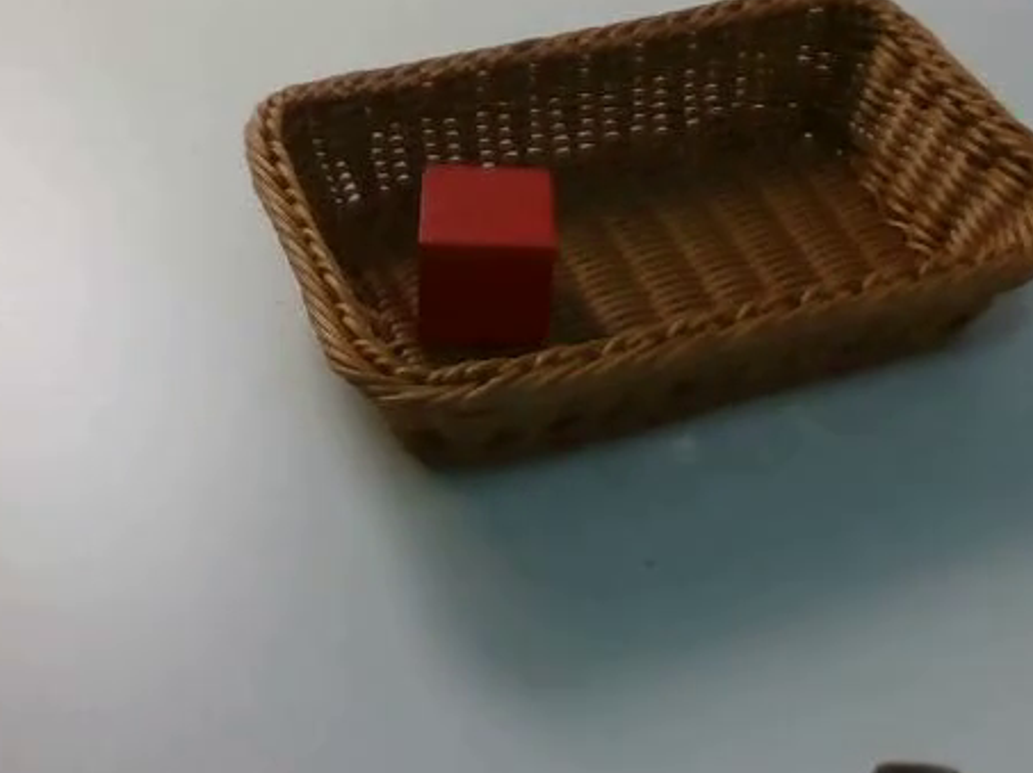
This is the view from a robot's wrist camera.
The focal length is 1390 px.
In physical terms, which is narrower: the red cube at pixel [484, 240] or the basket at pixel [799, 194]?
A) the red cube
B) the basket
A) the red cube
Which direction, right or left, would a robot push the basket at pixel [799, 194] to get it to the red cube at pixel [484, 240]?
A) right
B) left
B) left
